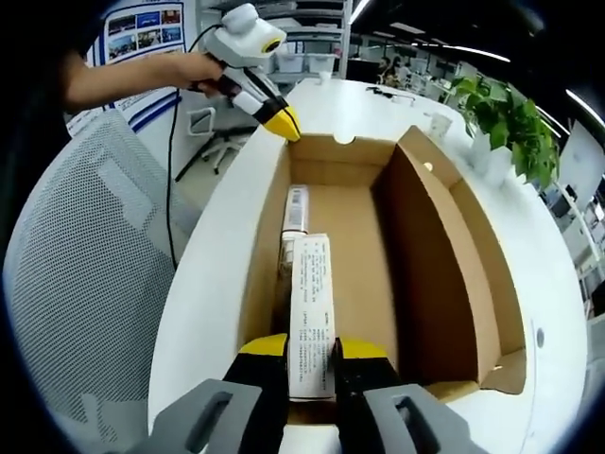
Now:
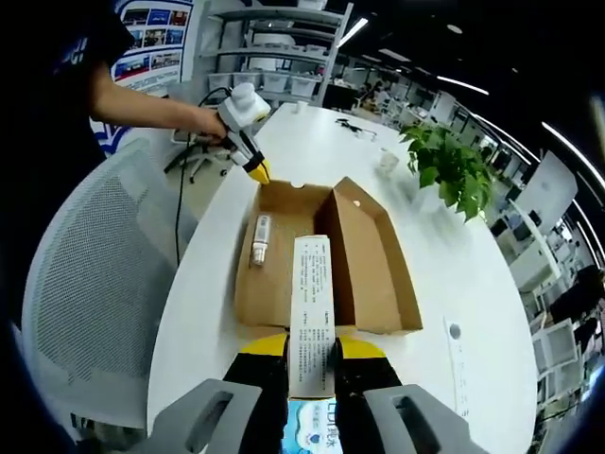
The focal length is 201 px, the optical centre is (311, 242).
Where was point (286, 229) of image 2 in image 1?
[333, 208]
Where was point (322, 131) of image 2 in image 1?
[353, 100]
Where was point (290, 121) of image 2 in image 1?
[316, 92]
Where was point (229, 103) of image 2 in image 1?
[220, 32]
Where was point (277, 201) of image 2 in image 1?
[315, 168]
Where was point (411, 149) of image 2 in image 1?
[466, 106]
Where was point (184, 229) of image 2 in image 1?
[182, 222]
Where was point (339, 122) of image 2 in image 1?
[370, 90]
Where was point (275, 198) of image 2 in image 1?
[312, 162]
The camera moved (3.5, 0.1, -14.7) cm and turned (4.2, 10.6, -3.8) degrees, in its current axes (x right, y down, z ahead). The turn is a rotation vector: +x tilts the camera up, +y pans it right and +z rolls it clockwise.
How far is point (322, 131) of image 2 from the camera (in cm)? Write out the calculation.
Same point in image 1: (353, 100)
Lens distortion: too large to triangulate
Depth ≈ 90.9 cm
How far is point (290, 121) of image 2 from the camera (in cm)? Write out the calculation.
Same point in image 1: (316, 92)
Lens distortion: too large to triangulate
Depth ≈ 93.2 cm
